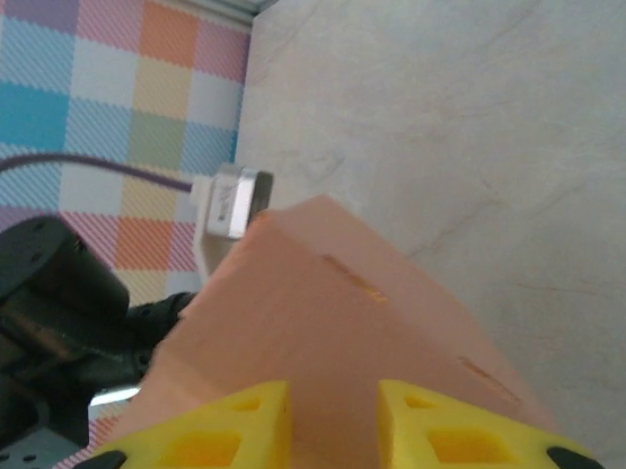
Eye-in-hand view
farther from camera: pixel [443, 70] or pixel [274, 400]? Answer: pixel [443, 70]
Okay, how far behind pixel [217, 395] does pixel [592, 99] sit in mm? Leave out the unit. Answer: 165
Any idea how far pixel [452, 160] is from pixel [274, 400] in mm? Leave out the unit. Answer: 304
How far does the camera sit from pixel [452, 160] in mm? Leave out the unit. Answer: 347
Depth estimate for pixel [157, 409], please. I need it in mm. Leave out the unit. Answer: 94
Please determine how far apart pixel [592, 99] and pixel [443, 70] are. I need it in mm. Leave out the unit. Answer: 132
